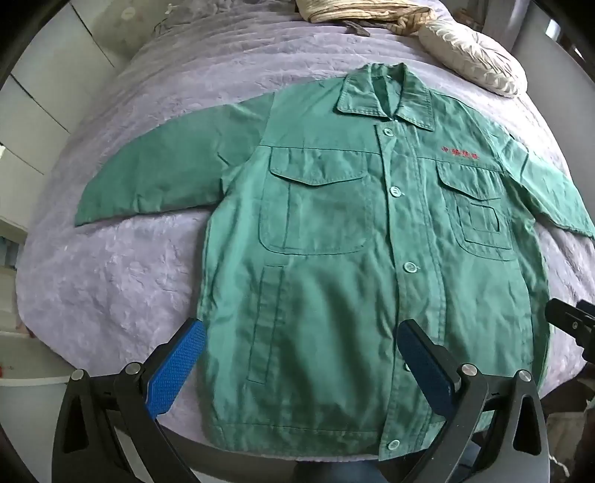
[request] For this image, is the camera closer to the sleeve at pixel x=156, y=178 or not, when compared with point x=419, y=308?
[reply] No.
